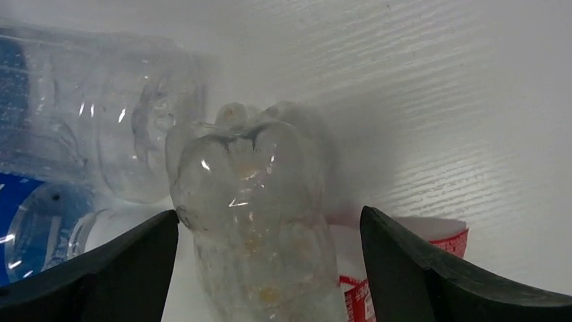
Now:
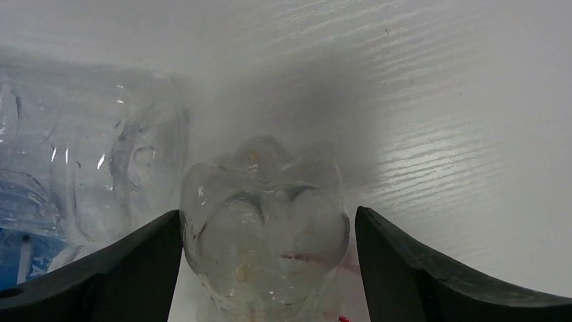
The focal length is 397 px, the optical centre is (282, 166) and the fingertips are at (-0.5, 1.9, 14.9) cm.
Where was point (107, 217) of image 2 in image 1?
[129, 171]
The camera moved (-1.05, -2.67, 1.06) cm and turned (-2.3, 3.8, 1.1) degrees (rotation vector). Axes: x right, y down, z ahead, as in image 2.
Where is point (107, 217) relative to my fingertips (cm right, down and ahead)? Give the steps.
In image 1: (129, 171)
Lens distortion: small
With the camera's turn undone = (129, 171) rotated by (2.3, -3.8, -1.1) degrees = (98, 158)
Parallax in y = 158 - 217 = -59 px
Pixels from centre = 158 - 166 = -8 px
Depth = (focal length * move down - pixels from centre * move ahead) / parallax = (397 * (-2.67) - (-8) * 1.06) / (-59) = (-1059.99 - (-8.48)) / (-59) = -1051.51 / (-59) = 17.8 cm
Right of the camera = (x - centre x) * depth / focal length = (107 - 282) * 17.8 / 397 = -7.8 cm
Down from the camera = (y - centre y) * depth / focal length = (217 - 166) * 17.8 / 397 = 2.3 cm
From the fingertips = (right, down, depth) - fingertips = (-7.8, 2.3, 17.8) - (-0.5, 1.9, 14.9) = (-7.3, 0.4, 2.9) cm
Would the fingertips close on that exact spot? no
